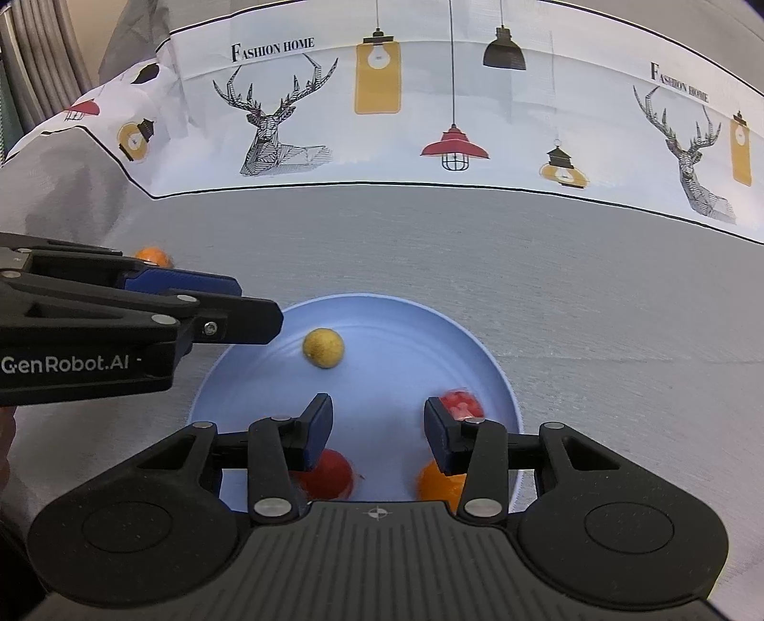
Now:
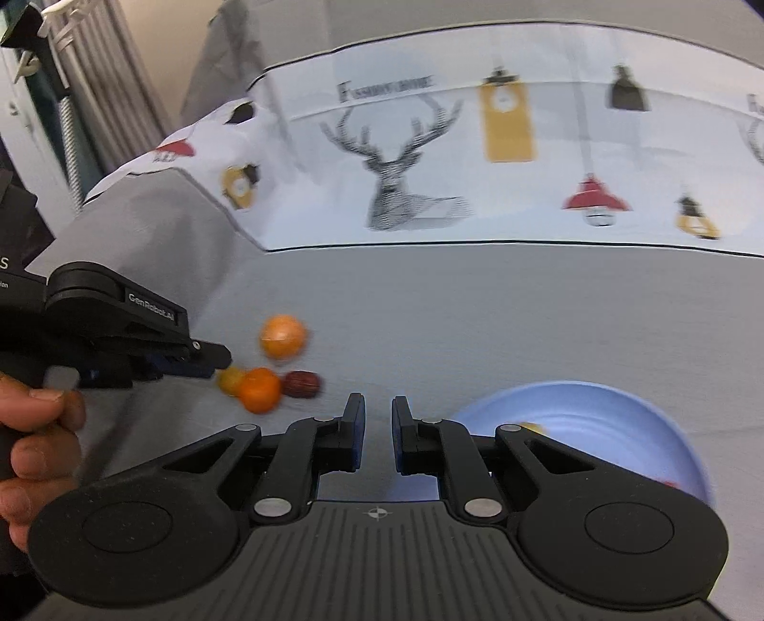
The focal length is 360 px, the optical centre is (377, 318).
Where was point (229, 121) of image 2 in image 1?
[135, 81]
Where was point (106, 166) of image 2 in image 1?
[27, 126]
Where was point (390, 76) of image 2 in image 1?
[278, 37]
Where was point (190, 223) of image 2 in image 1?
[88, 174]
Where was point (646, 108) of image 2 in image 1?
[522, 66]
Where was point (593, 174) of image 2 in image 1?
[456, 125]
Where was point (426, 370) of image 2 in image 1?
[260, 290]
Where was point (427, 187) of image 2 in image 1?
[296, 137]
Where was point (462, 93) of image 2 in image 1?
[341, 52]
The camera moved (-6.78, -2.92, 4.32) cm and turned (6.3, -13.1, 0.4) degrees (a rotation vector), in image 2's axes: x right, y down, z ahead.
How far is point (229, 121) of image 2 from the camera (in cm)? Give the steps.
Match in image 1: (135, 81)
Lens distortion: too large to triangulate
Depth by eye ~ 47.4 cm
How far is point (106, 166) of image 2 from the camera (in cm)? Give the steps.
Match in image 1: (27, 126)
Lens distortion: too large to triangulate
Depth by eye ~ 59.1 cm
